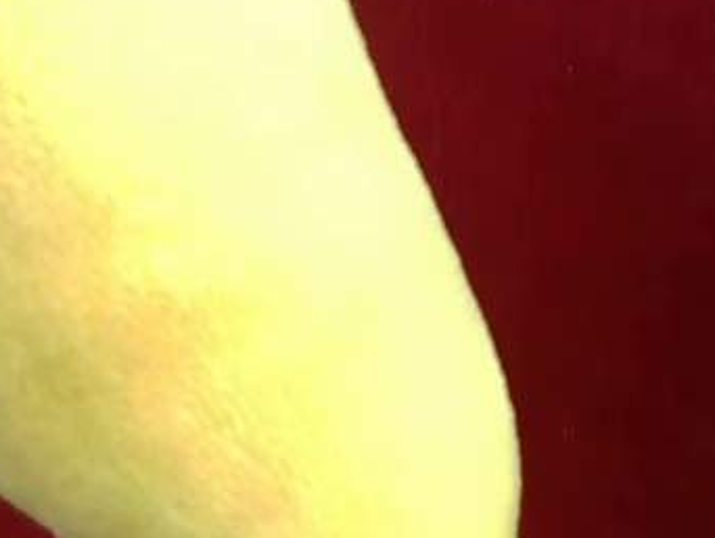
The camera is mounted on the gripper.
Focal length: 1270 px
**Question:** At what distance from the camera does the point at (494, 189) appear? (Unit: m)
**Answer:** Depth: 0.379 metres.

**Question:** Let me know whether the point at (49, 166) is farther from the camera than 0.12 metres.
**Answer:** No.

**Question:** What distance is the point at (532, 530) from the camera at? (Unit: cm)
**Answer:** Maybe 35.2 centimetres.

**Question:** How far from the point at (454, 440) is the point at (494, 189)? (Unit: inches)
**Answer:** Around 11.6 inches, point to point.

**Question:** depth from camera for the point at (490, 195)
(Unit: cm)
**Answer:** Depth: 37.8 centimetres.

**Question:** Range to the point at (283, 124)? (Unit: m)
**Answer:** Approximately 0.087 metres.

